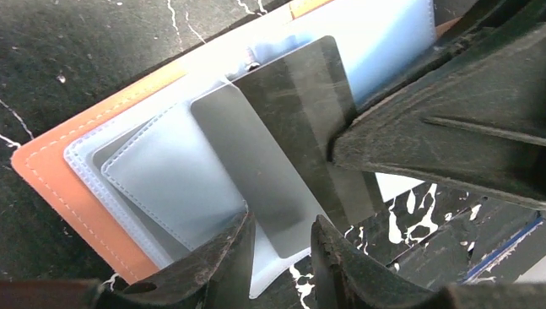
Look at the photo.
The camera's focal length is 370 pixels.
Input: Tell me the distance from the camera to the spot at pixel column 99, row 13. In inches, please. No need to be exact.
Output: The distance between the lens and the spot at pixel column 99, row 13 is 4 inches.
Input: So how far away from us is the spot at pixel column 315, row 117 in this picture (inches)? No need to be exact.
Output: The estimated depth of the spot at pixel column 315, row 117 from the camera is 5 inches.
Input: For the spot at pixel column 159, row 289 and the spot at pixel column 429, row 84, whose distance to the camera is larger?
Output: Out of the spot at pixel column 159, row 289 and the spot at pixel column 429, row 84, the one further from the camera is the spot at pixel column 429, row 84.
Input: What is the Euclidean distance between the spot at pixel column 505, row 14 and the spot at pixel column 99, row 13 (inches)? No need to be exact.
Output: The distance of the spot at pixel column 505, row 14 from the spot at pixel column 99, row 13 is about 5 inches.
